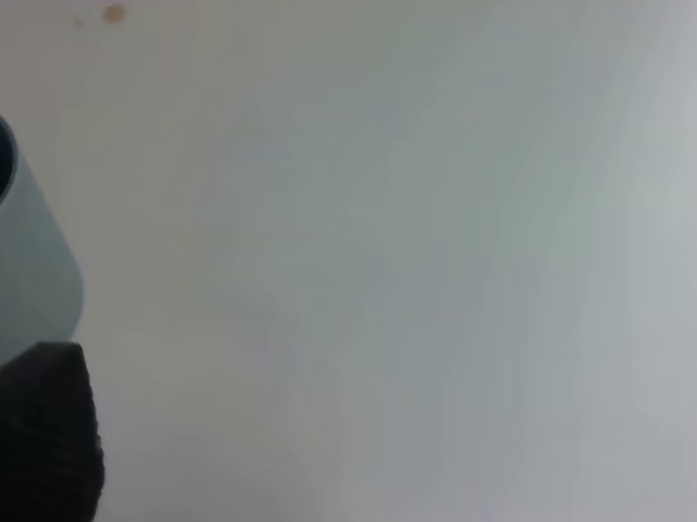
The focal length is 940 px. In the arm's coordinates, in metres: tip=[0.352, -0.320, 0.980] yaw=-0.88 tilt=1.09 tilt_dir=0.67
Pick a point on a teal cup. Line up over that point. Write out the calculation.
Teal cup: pixel (0, 261)
Where the gripper would land: below the image
Offset right in the image ≈ -0.154 m
Offset up in the image ≈ 0.139 m
Image right, in the arm's axes = (cos(yaw), sin(yaw)) = (cos(-0.88), sin(-0.88)) = (0.637, -0.771)
Image up, in the arm's axes = (-sin(yaw), cos(yaw)) = (0.771, 0.637)
Move = offset right × image right + offset up × image up = -0.154 × (0.637, -0.771) + 0.139 × (0.771, 0.637) = (0.009, 0.207) m
Target = tip + move = (0.352, -0.320) + (0.009, 0.207) = (0.361, -0.113) m
Length of the move = √(0.009² + 0.207²) = 0.207 m
Lined up to begin with (within 0.02 m)? 0.207 ≥ 0.02, so no
